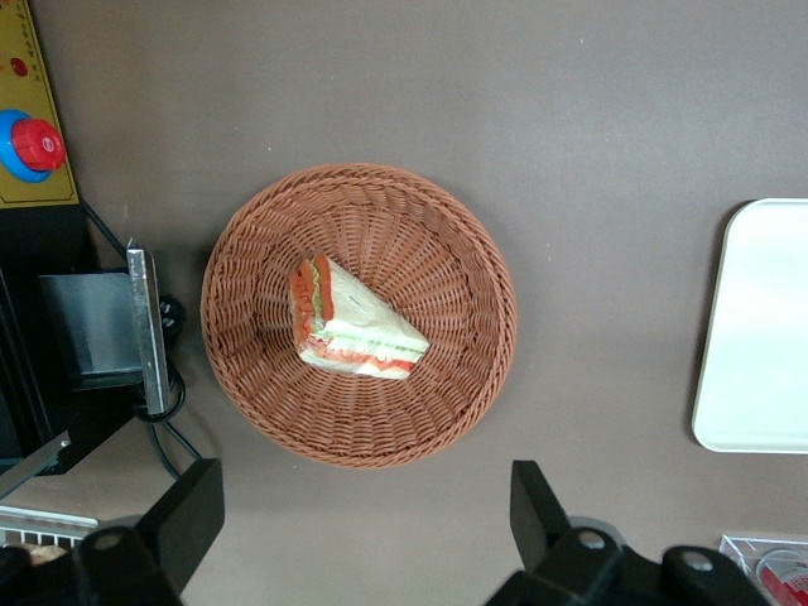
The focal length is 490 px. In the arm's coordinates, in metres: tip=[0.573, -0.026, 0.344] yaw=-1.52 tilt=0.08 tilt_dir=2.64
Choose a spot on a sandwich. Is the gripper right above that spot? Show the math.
Sandwich: at (351, 326)
Spot straight below the gripper: (407, 285)
Offset right in the picture ≈ -0.040 m
Offset up in the picture ≈ -0.012 m
Picture right, in the arm's axes = (cos(yaw), sin(yaw)) = (cos(-1.52), sin(-1.52)) = (0.051, -0.999)
Picture up, in the arm's axes = (-sin(yaw), cos(yaw)) = (0.999, 0.051)
Move = offset right * picture right + offset up * picture up = -0.040 * (0.051, -0.999) + (-0.012) * (0.999, 0.051) = (-0.014, 0.039) m
Target = tip + move = (0.573, -0.026) + (-0.014, 0.039) = (0.559, 0.013) m
Length of the move = sqrt((-0.014)^2 + 0.039^2) = 0.041 m
Lined up (within 0.02 m)? 0.041 >= 0.02, so no
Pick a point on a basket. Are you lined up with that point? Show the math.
Basket: at (241, 265)
Spot straight below the gripper: (407, 285)
Offset right in the picture ≈ -0.156 m
Offset up in the picture ≈ 0.024 m
Picture right, in the arm's axes = (cos(yaw), sin(yaw)) = (cos(-1.52), sin(-1.52)) = (0.051, -0.999)
Picture up, in the arm's axes = (-sin(yaw), cos(yaw)) = (0.999, 0.051)
Move = offset right * picture right + offset up * picture up = -0.156 * (0.051, -0.999) + 0.024 * (0.999, 0.051) = (0.016, 0.157) m
Target = tip + move = (0.573, -0.026) + (0.016, 0.157) = (0.589, 0.131) m
Length of the move = sqrt(0.016^2 + 0.157^2) = 0.158 m
Lined up (within 0.02 m)? 0.158 >= 0.02, so no
